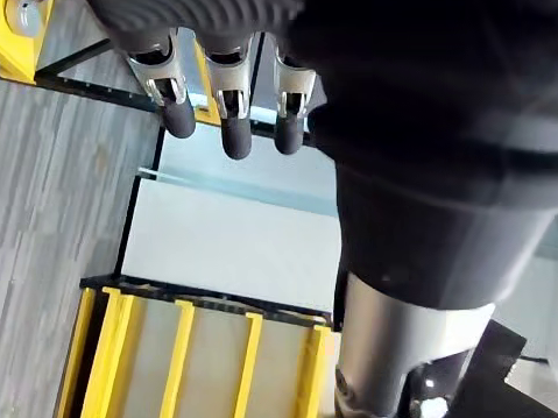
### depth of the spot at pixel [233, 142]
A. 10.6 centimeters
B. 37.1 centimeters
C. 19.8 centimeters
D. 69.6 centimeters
C

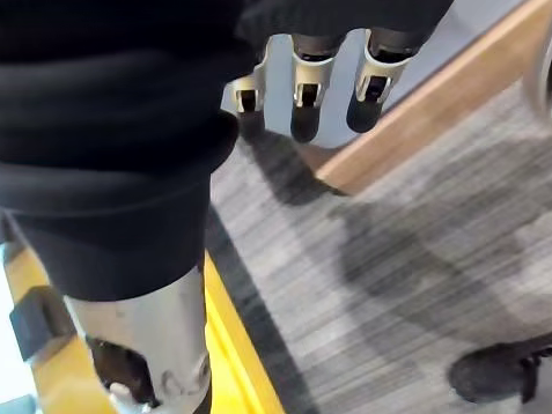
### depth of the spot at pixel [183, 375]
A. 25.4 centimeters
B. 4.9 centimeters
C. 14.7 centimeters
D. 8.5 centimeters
D

